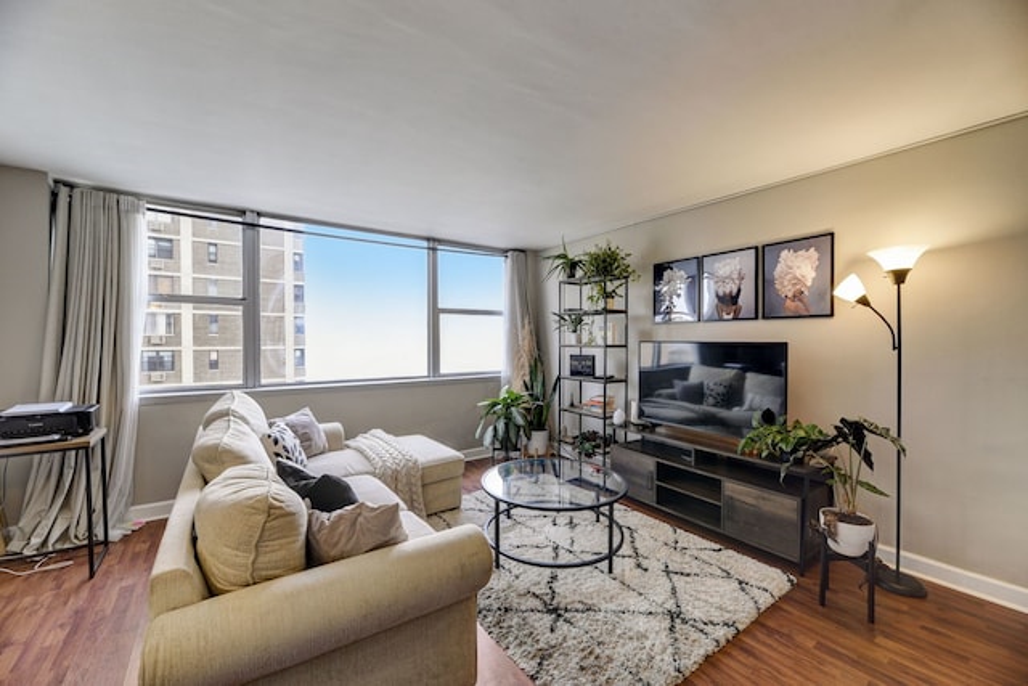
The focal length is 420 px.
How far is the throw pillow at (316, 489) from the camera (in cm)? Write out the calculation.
Endpoints: (277, 473), (358, 500)
Physical span ≈ 32.9 cm
Apparent span = √((358 − 277)² + (500 − 473)²) = 85 px
Depth = focal length × physical span ÷ apparent span = 420 × 32.9 ÷ 85 = 162.6 cm
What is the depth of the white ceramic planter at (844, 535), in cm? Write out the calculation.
Endpoints: (819, 531), (877, 531)
Physical span ≈ 27.8 cm
Apparent span = 877 − 819 = 58 px
Depth = focal length × physical span ÷ apparent span = 420 × 27.8 ÷ 58 = 201.3 cm
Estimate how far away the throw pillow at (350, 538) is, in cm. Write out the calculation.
Endpoints: (306, 539), (403, 522)
Physical span ≈ 31.6 cm
Apparent span = √((403 − 306)² + (539 − 522)²) = 98 px
Depth = focal length × physical span ÷ apparent span = 420 × 31.6 ÷ 98 = 135.4 cm
